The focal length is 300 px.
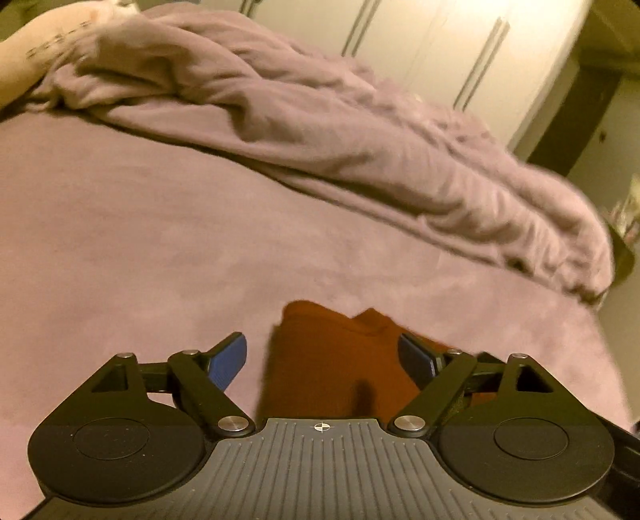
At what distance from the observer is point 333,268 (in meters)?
0.313

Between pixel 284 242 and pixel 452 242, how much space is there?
269 mm

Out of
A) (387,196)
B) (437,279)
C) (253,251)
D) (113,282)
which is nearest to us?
(113,282)

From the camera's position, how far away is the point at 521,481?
36 mm

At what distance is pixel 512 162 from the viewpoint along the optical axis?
55.2 centimetres

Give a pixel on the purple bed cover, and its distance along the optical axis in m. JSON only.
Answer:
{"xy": [140, 248], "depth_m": 0.242}

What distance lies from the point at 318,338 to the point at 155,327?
0.411 feet

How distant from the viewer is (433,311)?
12.60 inches

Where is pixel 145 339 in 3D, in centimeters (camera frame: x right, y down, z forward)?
(-13.0, 5.5, 19.0)

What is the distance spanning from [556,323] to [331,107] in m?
0.528

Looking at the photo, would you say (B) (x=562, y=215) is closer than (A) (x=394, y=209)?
No

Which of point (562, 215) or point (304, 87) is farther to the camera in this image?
point (562, 215)

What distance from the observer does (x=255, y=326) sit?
9.28 inches

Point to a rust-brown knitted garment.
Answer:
[332, 360]

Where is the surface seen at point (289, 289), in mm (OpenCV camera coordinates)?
(-29, 22, 275)

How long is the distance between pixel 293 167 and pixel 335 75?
0.323 meters

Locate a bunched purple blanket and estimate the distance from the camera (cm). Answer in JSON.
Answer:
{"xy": [320, 132], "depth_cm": 39.0}

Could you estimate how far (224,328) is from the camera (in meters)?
0.224

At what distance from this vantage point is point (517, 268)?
475 mm

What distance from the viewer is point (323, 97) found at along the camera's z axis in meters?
0.430
